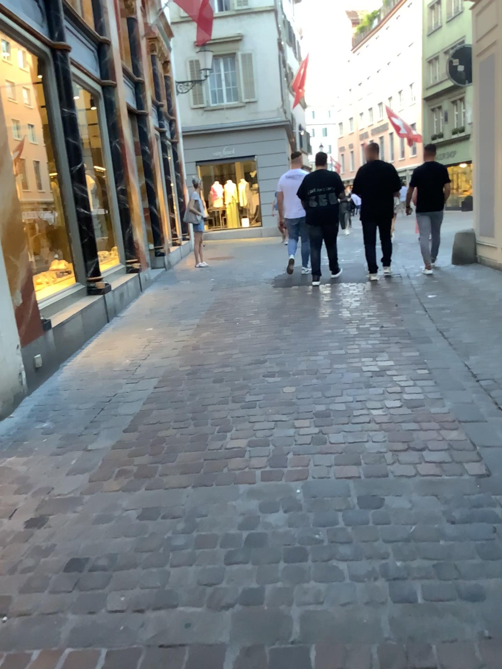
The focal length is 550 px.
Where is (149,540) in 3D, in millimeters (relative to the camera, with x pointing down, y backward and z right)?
(829, -2146, -391)

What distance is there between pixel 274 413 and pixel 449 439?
3.29ft

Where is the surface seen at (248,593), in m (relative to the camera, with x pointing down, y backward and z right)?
(0.87, -1.80, 0.00)

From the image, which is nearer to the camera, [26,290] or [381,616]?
[381,616]

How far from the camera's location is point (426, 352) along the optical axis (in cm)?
410

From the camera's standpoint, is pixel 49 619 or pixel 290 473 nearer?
pixel 49 619

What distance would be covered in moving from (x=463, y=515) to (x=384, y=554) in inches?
15.5

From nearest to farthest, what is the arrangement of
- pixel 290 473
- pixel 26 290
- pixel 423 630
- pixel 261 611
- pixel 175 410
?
pixel 423 630
pixel 261 611
pixel 290 473
pixel 175 410
pixel 26 290

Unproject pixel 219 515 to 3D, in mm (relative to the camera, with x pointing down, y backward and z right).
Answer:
(769, -2266, -124)

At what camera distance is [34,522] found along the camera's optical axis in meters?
2.39

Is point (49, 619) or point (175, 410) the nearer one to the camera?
point (49, 619)

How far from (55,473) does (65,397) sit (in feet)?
4.02

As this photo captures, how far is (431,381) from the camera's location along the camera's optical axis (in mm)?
3525

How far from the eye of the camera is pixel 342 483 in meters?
2.41

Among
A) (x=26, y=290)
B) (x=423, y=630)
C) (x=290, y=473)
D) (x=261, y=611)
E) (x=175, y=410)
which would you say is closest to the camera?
(x=423, y=630)

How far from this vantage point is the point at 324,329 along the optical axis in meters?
4.99

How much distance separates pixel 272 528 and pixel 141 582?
0.52 metres

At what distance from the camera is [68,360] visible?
4945 millimetres

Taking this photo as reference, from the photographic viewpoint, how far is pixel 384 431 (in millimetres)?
2883

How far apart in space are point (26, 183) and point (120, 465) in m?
2.72

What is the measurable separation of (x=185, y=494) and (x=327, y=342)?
2.41 m

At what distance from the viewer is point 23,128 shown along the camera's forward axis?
4449 mm

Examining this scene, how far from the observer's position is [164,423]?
3307mm
